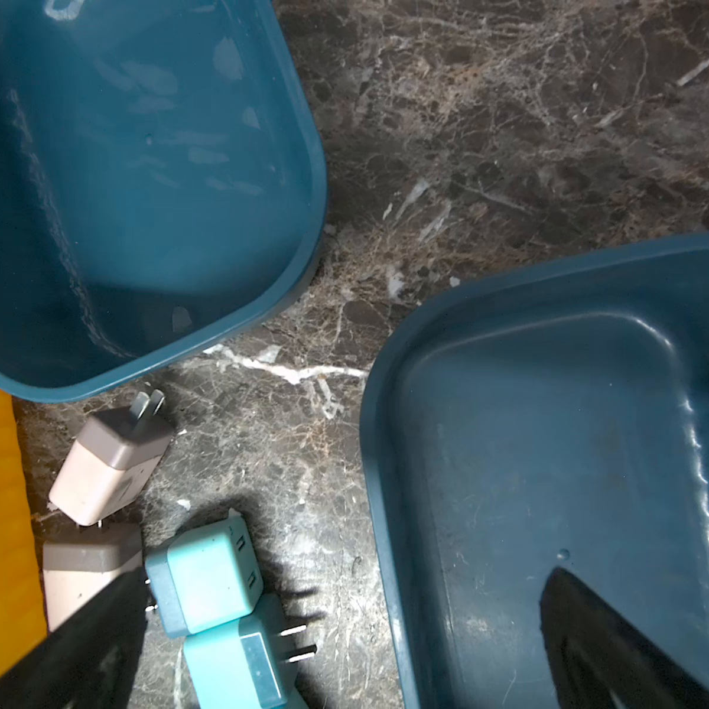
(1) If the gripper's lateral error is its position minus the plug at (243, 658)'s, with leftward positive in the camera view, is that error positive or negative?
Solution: negative
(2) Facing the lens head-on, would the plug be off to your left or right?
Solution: right
